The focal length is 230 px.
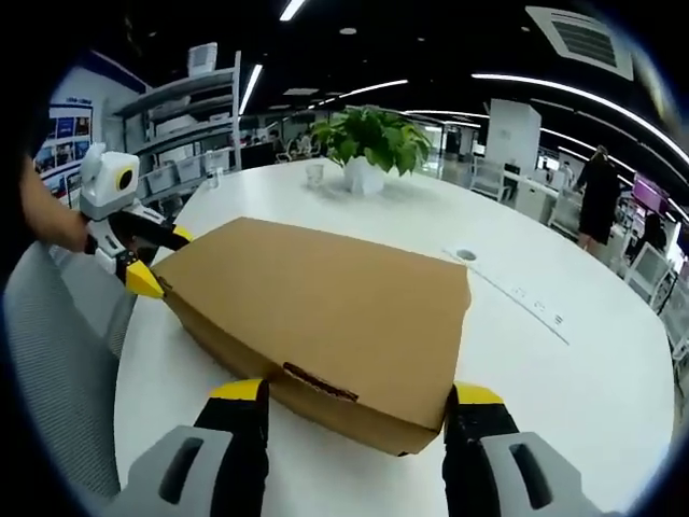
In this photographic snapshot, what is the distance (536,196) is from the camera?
1.990 meters

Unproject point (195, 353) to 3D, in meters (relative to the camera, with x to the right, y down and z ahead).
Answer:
(-0.182, 0.087, 0.202)

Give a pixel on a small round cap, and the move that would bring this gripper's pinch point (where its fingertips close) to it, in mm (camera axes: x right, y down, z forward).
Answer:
[464, 254], offset (200, -99, 277)

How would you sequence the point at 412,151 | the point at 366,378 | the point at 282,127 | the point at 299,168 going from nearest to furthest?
the point at 366,378
the point at 412,151
the point at 299,168
the point at 282,127

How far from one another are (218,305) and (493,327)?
299 mm

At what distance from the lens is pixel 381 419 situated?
89 millimetres

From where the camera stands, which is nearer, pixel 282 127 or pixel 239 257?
pixel 239 257

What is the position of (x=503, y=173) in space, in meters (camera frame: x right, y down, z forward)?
(1.975, -1.377, 2.340)

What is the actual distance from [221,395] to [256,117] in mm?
6877

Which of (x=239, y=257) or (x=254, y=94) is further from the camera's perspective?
(x=254, y=94)

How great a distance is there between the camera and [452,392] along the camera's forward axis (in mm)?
89

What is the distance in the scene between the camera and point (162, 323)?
230 millimetres

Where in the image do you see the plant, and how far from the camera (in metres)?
(367, 144), 0.581 metres

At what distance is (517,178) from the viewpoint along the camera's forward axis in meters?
2.257

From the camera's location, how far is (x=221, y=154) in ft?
5.534

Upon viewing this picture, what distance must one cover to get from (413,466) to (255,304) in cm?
17.0

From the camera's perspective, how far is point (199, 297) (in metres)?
0.139

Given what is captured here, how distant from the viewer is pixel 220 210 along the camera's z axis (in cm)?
61.5

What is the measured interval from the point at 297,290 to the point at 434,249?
0.331 metres
